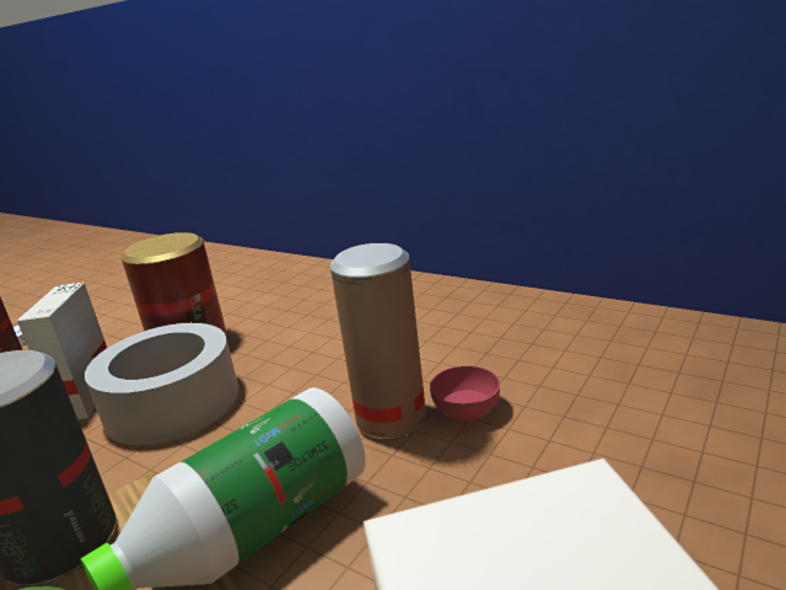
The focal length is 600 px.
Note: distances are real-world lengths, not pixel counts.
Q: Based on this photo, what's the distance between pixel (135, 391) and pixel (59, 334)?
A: 9 centimetres
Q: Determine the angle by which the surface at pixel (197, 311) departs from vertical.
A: 0 deg
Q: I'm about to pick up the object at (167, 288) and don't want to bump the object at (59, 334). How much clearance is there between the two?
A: 3 centimetres
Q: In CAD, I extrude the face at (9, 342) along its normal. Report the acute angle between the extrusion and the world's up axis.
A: 90 deg
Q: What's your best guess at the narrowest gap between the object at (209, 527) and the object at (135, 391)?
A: 9 centimetres
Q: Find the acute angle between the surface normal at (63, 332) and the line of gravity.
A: 90 deg
